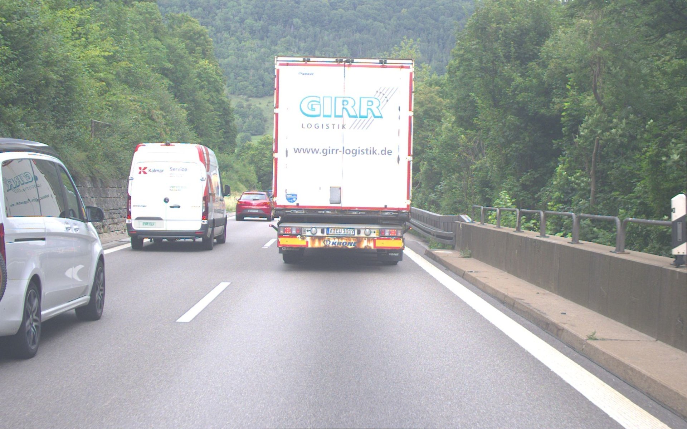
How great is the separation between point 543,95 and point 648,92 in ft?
35.9

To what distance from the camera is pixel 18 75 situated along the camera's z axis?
26.4 metres

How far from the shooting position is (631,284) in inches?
505

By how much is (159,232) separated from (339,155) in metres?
7.67

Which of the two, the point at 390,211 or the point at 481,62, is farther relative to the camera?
the point at 481,62

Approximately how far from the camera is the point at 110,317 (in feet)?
46.8

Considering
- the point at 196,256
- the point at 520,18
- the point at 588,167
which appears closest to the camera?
the point at 196,256

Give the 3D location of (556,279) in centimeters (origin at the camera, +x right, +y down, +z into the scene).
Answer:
(305, 98, 1738)

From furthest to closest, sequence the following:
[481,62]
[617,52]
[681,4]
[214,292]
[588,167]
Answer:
1. [481,62]
2. [588,167]
3. [617,52]
4. [681,4]
5. [214,292]

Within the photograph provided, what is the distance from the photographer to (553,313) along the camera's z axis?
14.0 metres

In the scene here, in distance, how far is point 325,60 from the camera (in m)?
21.6

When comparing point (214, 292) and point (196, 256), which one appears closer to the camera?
point (214, 292)

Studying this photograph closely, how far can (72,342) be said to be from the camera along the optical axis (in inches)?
472

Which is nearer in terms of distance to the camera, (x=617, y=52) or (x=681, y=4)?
(x=681, y=4)

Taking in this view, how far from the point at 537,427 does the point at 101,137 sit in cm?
2778

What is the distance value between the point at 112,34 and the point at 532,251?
87.7 feet

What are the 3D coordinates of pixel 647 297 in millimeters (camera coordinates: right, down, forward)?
(3073, 870, 12319)

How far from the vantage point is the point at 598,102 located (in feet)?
137

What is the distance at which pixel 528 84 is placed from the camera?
47.3 metres

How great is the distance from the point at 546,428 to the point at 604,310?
653cm

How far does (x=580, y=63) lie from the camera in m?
42.7

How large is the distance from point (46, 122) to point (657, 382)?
21.6 m

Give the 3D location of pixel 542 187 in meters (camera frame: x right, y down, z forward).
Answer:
(7.93, -0.90, 48.18)
